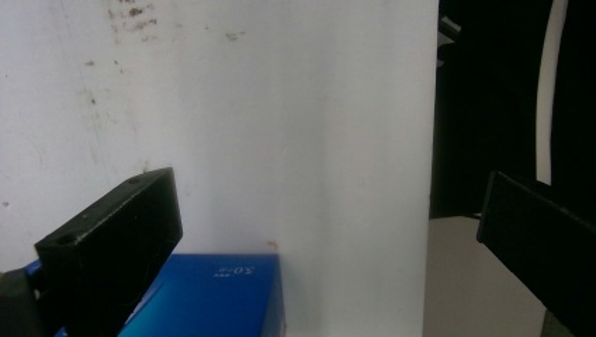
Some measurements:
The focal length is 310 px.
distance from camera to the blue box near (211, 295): 0.240 meters
